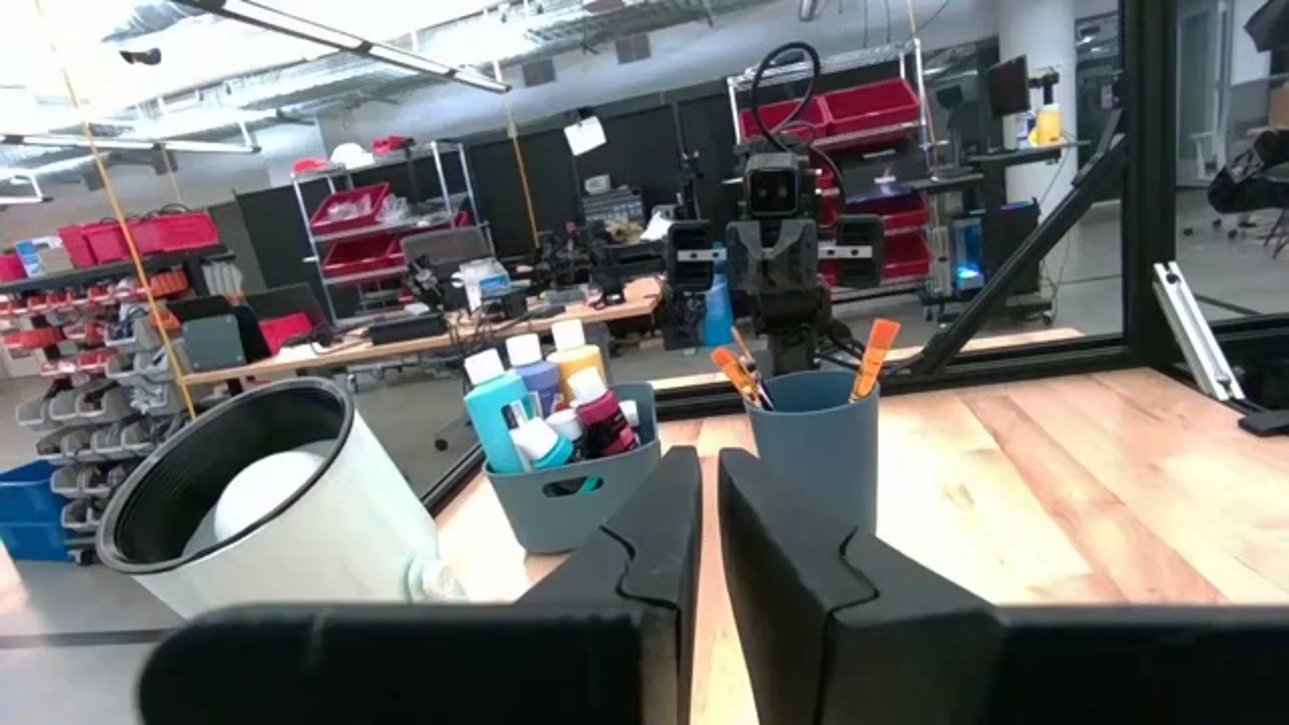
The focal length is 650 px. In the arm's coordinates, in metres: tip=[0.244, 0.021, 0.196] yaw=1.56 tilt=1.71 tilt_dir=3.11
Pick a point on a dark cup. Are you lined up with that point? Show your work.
Dark cup: pixel (816, 433)
Spot straight below the gripper: below the picture
Error right in the picture ≈ 0.076 m
Error up in the picture ≈ 0.269 m
Picture right, in the arm's axes = (cos(yaw), sin(yaw)) = (cos(1.56), sin(1.56)) = (0.011, 1.000)
Picture up, in the arm's axes = (-sin(yaw), cos(yaw)) = (-1.000, 0.011)
Move = error right · picture right + error up · picture up = 0.076 · (0.011, 1.000) + 0.269 · (-1.000, 0.011) = (-0.268, 0.079) m
New position = tip + move = (0.244, 0.021) + (-0.268, 0.079) = (-0.024, 0.100) m
Distance to move = √((-0.268)² + 0.079²) = 0.279 m
Lined up (within 0.02 m)? 0.279 ≥ 0.02, so no
